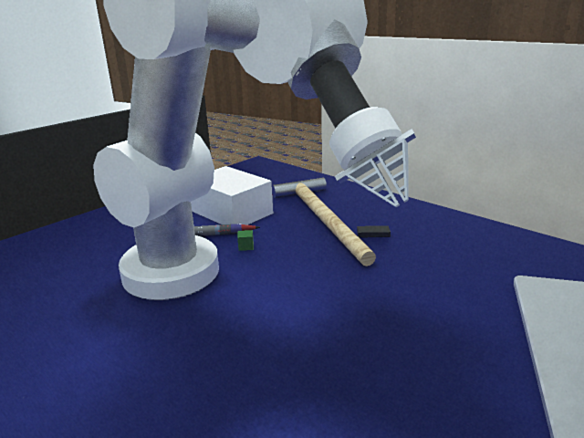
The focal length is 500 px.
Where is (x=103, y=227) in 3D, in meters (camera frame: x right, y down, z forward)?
(-0.348, 0.016, 0.914)

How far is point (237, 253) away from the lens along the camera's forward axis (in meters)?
0.806

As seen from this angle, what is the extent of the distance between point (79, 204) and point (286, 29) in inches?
34.49

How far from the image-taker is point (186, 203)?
27.18 inches

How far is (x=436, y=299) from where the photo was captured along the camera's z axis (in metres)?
0.668

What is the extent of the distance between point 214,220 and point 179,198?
0.259 m

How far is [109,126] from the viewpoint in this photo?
3.939 ft

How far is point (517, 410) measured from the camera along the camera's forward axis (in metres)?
0.492

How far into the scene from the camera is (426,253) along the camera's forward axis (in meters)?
0.785

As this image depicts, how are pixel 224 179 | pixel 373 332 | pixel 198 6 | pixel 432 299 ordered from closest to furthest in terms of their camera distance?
pixel 198 6, pixel 373 332, pixel 432 299, pixel 224 179

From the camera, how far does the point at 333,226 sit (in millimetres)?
839

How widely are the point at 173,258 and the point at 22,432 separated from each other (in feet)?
0.917

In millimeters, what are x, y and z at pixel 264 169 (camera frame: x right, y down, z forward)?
(-66, -118, 1182)

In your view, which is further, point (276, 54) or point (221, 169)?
point (221, 169)

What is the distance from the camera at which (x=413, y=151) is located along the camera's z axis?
1260 mm

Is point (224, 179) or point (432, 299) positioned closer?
point (432, 299)

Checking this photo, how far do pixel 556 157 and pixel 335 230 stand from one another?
532mm
